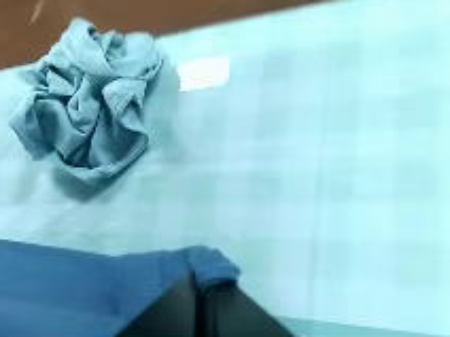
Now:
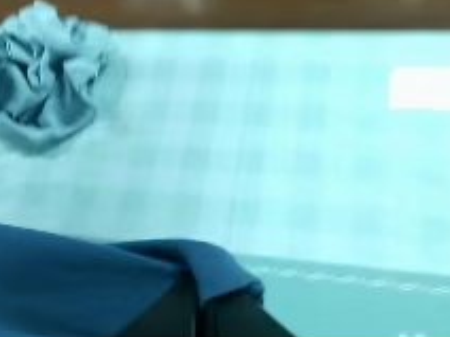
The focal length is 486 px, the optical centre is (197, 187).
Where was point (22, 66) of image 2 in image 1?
[64, 99]
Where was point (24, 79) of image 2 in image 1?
[65, 114]
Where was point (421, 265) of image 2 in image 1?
out of view
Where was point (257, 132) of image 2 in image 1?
[340, 139]
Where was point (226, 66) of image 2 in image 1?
[293, 56]
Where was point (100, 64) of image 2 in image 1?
[146, 81]
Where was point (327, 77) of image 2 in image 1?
[437, 46]
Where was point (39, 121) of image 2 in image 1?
[89, 159]
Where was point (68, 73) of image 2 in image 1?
[106, 100]
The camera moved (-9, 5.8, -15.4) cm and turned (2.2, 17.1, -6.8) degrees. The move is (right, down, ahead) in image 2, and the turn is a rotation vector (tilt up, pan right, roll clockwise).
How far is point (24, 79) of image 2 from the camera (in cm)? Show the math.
In image 1: (65, 114)
Lens distortion: small
Corrected for the turn = (65, 114) rotated by (-2.2, -17.1, 6.8) degrees = (-98, 98)
Shift in x = -98 - 24 = -122 px
Pixels from centre = -98 - 197 = -295 px
Depth = (focal length * move right - pixels from centre * move ahead) / shift = (486 * (-9) - (-295) * (-15.4)) / (-122) = (-4374 - 4543) / (-122) = -8917 / (-122) = 73.1 cm
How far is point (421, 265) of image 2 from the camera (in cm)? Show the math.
In image 1: out of view, so can't triangulate
Estimated depth ≈ 58.4 cm
